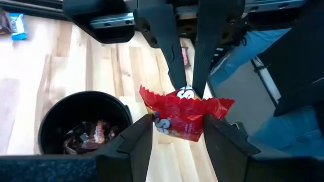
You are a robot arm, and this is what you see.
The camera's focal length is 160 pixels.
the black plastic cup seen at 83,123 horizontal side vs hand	Left.
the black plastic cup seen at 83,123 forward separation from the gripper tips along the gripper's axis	22 centimeters.
